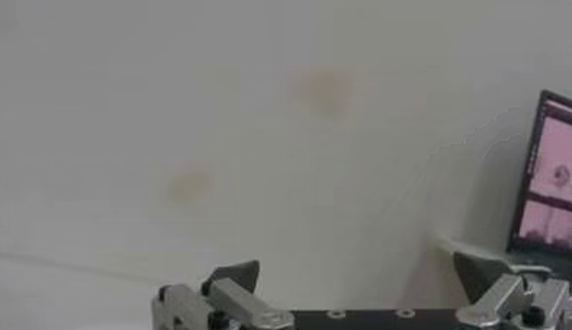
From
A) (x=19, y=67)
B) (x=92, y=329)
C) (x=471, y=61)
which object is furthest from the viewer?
(x=471, y=61)

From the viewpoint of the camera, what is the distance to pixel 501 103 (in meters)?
0.731

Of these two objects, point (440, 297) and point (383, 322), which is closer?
point (383, 322)

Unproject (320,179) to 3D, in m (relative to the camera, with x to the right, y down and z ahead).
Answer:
(0.052, 0.021, 0.703)

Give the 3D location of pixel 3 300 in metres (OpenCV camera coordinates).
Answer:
(-0.295, 0.142, 0.538)

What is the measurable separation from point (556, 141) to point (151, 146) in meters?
0.589

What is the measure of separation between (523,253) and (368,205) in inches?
9.47

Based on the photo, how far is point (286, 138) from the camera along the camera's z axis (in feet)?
2.253

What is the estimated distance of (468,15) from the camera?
2.301ft

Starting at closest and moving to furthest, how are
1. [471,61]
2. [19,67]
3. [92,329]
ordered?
[92,329]
[19,67]
[471,61]

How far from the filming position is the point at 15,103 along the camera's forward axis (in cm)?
63.4

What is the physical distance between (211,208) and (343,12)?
334 millimetres

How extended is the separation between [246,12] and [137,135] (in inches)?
8.67

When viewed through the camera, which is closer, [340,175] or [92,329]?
[92,329]

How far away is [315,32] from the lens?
2.203 feet

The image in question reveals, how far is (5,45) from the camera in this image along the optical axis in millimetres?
628

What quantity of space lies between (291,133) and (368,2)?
0.218 metres

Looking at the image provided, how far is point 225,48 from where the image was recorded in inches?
25.89

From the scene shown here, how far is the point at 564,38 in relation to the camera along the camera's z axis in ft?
2.400

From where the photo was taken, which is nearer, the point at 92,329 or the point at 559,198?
the point at 92,329

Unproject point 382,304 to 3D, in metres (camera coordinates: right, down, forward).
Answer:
(0.155, 0.221, 0.751)

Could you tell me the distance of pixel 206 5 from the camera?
2.123 feet

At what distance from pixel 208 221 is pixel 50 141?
0.739 ft
